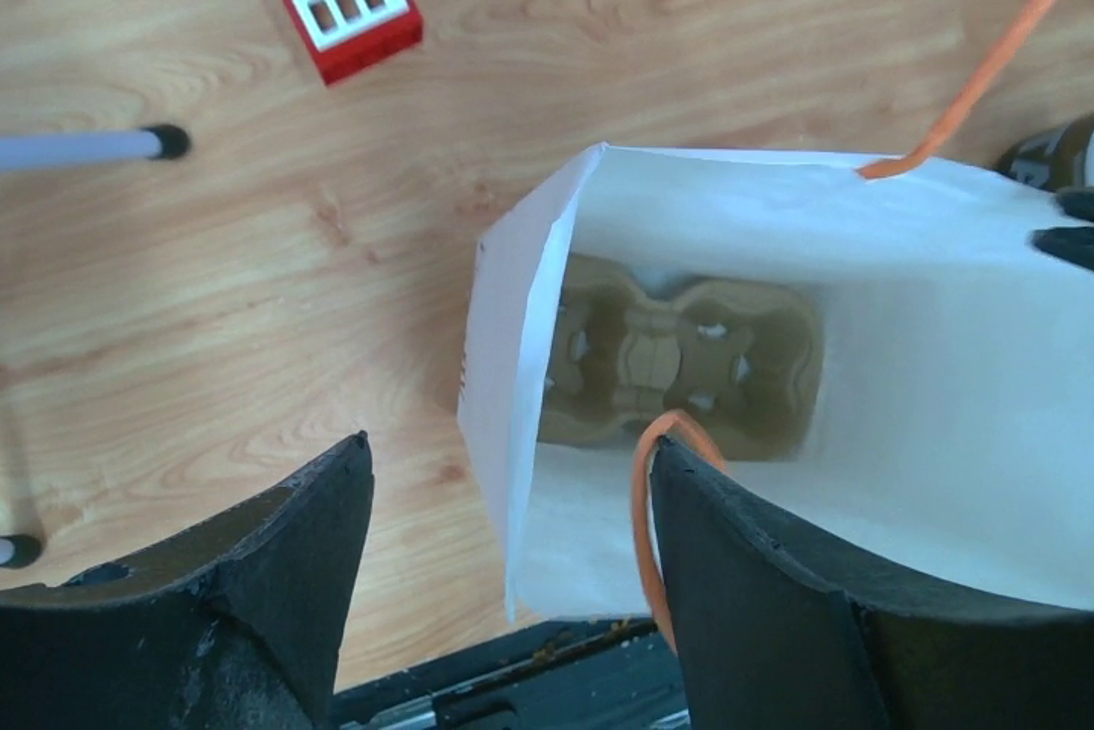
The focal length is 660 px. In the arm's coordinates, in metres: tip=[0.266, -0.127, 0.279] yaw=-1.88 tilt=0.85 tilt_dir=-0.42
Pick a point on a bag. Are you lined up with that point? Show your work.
Bag: at (964, 464)
Where the gripper would land, going straight down: (508, 443)
Error right in the picture ≈ 0.207 m
Error up in the picture ≈ -0.027 m
Picture right, in the arm's axes = (cos(yaw), sin(yaw)) = (cos(-1.88), sin(-1.88)) = (-0.304, -0.953)
Picture up, in the arm's axes = (-sin(yaw), cos(yaw)) = (0.953, -0.304)
Move = error right × picture right + error up × picture up = 0.207 × (-0.304, -0.953) + (-0.027) × (0.953, -0.304) = (-0.089, -0.189) m
Goal = tip + move = (0.266, -0.127) + (-0.089, -0.189) = (0.177, -0.316) m
Distance to move = √((-0.089)² + (-0.189)²) = 0.209 m
Lined up (within 0.02 m)? 0.209 ≥ 0.02, so no
